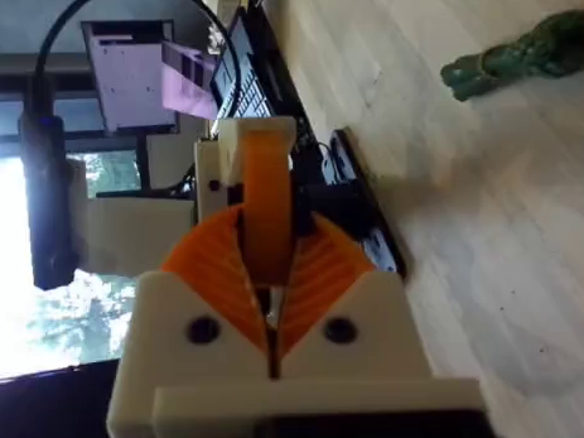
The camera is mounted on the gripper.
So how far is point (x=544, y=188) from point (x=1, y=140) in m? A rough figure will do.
About 3.0m
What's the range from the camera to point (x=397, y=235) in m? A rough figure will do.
About 0.5m
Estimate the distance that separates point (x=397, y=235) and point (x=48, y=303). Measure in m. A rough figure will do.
About 2.6m
